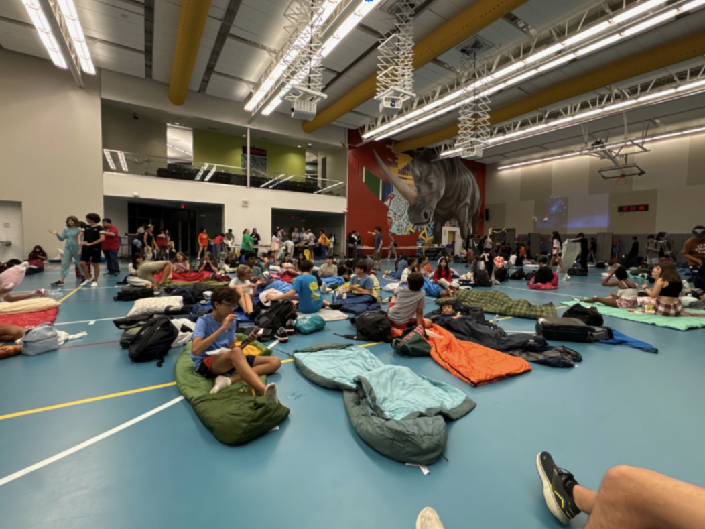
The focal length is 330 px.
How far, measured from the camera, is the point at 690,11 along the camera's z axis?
6898 millimetres

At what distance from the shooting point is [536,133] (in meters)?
14.4

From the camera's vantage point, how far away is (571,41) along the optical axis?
7.65m

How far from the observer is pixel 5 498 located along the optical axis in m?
2.00

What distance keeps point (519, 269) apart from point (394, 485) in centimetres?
1198

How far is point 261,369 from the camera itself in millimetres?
3582

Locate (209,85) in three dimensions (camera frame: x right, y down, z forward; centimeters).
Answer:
(-609, -768, 1459)

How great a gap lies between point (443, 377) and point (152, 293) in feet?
21.5

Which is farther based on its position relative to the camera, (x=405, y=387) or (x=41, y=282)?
(x=41, y=282)

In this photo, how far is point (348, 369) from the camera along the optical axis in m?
3.69

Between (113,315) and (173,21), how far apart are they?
9.11 meters

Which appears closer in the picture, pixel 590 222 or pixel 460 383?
pixel 460 383

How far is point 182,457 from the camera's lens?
234 centimetres

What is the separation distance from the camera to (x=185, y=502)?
194 cm

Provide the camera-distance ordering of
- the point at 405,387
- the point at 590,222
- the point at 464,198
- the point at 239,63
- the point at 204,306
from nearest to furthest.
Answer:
the point at 405,387 → the point at 204,306 → the point at 239,63 → the point at 590,222 → the point at 464,198

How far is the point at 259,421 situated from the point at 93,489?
3.21ft

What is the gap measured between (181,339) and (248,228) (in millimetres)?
13148

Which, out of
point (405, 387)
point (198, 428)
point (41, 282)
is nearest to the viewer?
point (198, 428)

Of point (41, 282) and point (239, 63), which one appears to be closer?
point (41, 282)

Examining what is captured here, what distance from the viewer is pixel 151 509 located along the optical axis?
1905 millimetres

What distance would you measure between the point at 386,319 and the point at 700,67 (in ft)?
47.6

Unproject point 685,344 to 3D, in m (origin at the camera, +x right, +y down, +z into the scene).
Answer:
(4.91, 1.18, 4.62)

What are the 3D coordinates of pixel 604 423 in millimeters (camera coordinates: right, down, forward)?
(2122, 1332, 2672)
